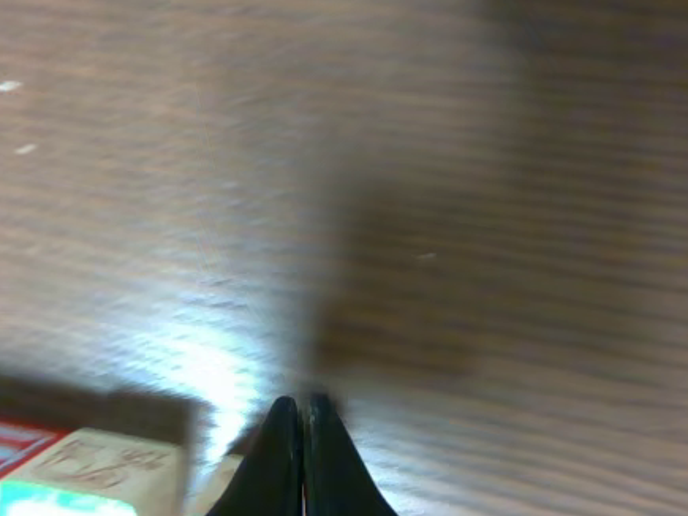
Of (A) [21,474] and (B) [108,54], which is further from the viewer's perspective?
(B) [108,54]

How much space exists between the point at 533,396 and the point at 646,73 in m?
0.079

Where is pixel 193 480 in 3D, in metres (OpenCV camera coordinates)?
(-0.038, 0.056, 0.127)

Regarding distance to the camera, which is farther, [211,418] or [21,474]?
[211,418]

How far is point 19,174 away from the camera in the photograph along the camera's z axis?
12.7 centimetres

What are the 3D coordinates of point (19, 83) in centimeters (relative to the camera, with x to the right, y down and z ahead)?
(-8.6, -4.6, 12.7)

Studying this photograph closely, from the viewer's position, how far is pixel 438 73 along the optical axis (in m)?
0.124

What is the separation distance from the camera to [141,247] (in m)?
0.127

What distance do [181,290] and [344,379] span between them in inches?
1.82

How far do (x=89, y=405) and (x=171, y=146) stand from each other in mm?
71

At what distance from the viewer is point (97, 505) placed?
9.8cm

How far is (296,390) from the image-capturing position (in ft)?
0.414

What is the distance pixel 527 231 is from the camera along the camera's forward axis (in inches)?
4.90

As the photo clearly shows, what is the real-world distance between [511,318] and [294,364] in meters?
0.053

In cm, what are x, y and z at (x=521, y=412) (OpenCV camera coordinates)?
(4.1, 3.6, 12.5)

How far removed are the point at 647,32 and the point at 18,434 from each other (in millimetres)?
179

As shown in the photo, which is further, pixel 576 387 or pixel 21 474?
pixel 576 387

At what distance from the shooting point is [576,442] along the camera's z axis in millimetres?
125

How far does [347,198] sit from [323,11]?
0.152ft

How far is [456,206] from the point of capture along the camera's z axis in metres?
0.125

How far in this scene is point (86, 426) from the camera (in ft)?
0.419
